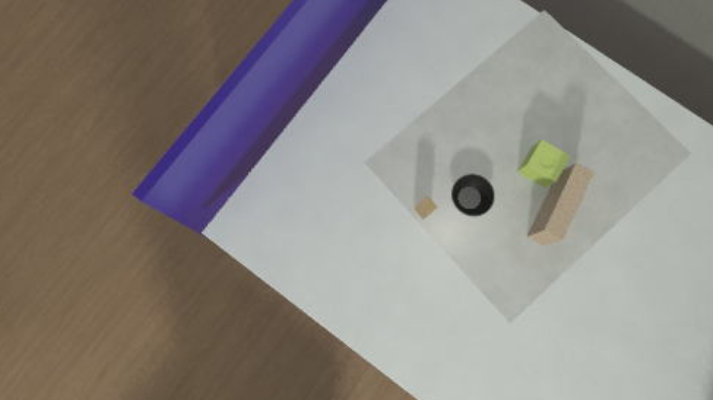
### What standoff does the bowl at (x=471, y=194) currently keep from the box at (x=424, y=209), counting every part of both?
4.1 centimeters

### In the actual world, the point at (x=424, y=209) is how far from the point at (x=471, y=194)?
13.2 centimeters

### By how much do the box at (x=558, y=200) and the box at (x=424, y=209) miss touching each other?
19.5 centimeters

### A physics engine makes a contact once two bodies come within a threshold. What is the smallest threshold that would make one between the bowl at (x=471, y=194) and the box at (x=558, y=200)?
9.2 centimeters

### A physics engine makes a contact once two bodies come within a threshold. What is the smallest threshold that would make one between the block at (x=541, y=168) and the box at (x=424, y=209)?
19.8 centimeters

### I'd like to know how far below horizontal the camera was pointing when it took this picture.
79 deg

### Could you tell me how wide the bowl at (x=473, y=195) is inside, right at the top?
8.2 centimeters

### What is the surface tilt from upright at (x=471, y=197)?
89 deg

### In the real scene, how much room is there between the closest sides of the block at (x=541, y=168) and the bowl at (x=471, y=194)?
7.2 centimeters

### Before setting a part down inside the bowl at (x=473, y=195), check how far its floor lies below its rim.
3.1 centimeters

